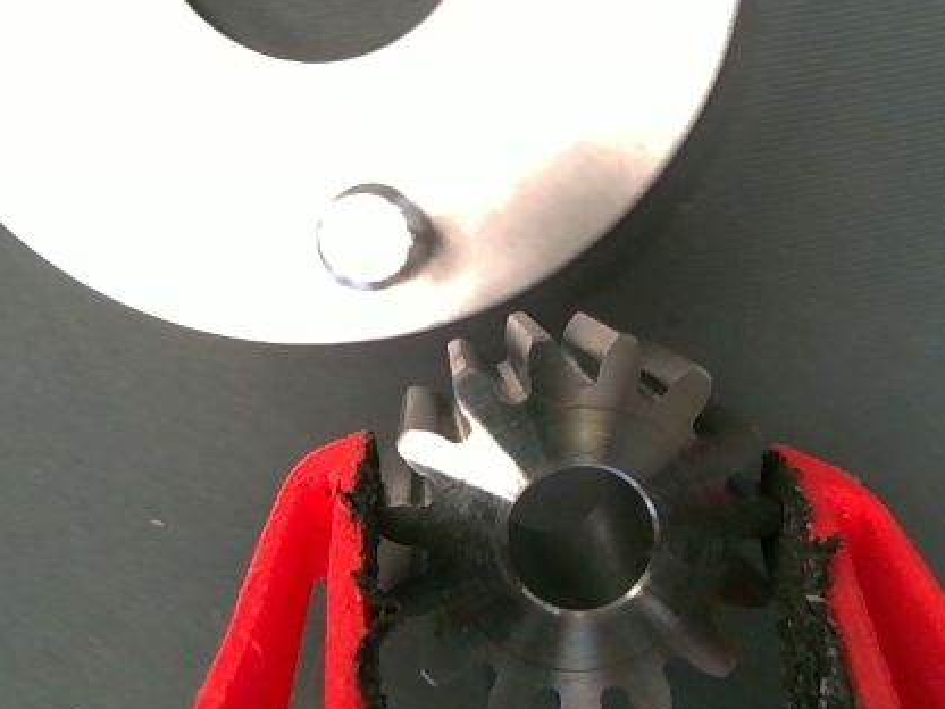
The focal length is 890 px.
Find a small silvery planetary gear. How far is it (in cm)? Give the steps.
Pixel: (573, 453)
Edge pixels: (386, 521), (758, 533)
Apparent size = √((758 - 386)² + (533 - 521)²) = 372 px
Physical size ≈ 3.7 cm
Distance = focal length · physical size / apparent size = 890 · 3.7 / 372 = 8.9 cm
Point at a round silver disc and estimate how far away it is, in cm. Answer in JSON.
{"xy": [169, 160], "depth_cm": 13.3}
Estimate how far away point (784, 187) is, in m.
0.147
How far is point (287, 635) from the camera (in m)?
0.074
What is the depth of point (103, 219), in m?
0.133
